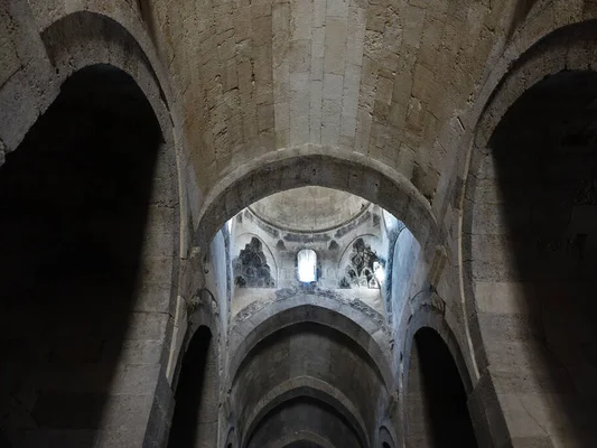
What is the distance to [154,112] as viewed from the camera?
12.2 ft

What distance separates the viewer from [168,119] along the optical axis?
3.98 meters

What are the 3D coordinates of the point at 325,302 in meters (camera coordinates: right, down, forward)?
(0.51, 1.49, 9.75)

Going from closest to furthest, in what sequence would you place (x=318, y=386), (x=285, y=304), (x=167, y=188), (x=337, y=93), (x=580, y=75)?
(x=580, y=75)
(x=167, y=188)
(x=337, y=93)
(x=285, y=304)
(x=318, y=386)

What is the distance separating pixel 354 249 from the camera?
1033 centimetres

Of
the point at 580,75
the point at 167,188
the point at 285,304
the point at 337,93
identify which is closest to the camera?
the point at 580,75

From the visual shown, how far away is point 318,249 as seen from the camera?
1056 centimetres

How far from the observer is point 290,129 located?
5321 millimetres

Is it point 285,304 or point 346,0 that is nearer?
point 346,0

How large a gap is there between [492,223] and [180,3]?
10.0ft

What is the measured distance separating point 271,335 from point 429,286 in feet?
16.8

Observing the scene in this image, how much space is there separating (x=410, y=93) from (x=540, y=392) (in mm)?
2739

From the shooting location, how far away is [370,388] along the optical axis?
9948mm

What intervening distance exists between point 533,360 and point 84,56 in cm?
381

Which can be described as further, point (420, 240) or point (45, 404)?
point (420, 240)

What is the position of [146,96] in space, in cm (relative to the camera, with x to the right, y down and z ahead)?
(-104, -87, 354)

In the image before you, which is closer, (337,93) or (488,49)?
(488,49)

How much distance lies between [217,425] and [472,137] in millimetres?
5491

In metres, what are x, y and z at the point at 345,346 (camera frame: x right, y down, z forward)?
(0.94, 2.45, 10.27)

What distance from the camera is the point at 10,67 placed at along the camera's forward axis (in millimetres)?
1841

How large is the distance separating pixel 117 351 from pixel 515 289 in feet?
10.8

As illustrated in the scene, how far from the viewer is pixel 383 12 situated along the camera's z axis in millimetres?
4310

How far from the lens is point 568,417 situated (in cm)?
386
